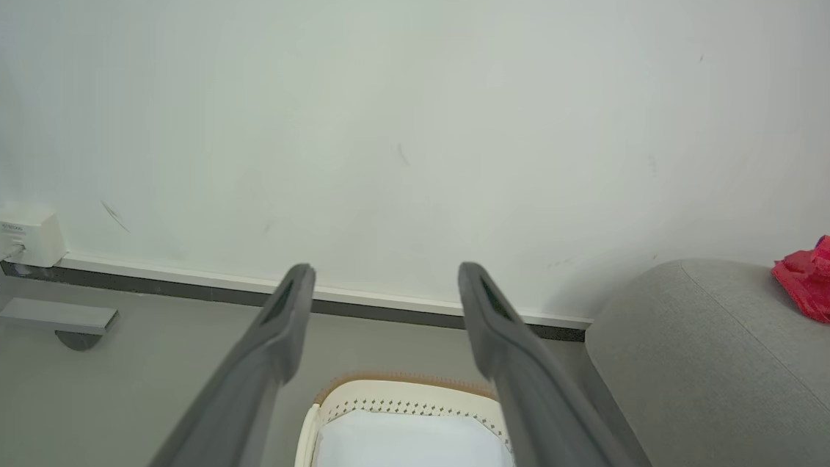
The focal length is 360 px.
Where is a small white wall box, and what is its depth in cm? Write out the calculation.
Location: (26, 233)
Edges: (14, 203), (45, 267)
Apparent span = sqrt((45 - 14)**2 + (267 - 203)**2) = 71 px
Real span ~ 12.0 cm
Depth = focal length * real span / apparent span = 360 * 12.0 / 71 = 60.8 cm
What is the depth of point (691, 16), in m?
0.481
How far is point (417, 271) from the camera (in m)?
0.717
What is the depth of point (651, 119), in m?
0.562
